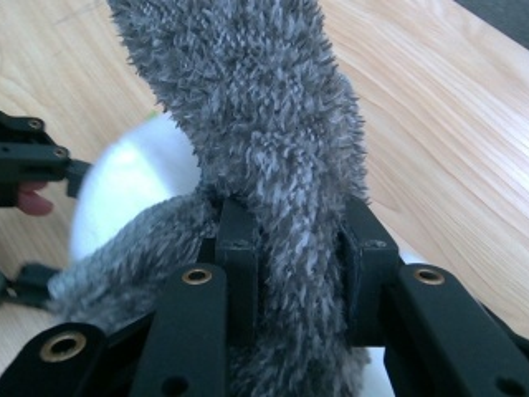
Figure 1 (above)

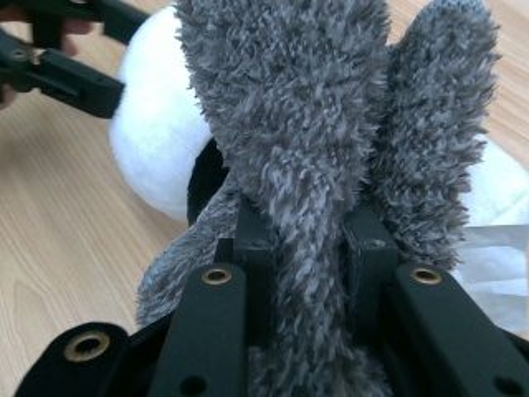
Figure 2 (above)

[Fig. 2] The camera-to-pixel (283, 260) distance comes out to 80 mm.
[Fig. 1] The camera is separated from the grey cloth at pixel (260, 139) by 87 mm.
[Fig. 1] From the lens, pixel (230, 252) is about 74 mm away.
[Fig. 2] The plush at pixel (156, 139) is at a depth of 174 mm.
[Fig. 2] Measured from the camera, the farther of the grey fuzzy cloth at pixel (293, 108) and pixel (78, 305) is pixel (78, 305).
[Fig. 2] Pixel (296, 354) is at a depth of 75 mm.
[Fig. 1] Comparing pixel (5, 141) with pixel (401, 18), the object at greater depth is pixel (401, 18).
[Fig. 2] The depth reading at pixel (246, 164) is 87 mm.
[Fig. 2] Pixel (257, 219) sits 85 mm from the camera.
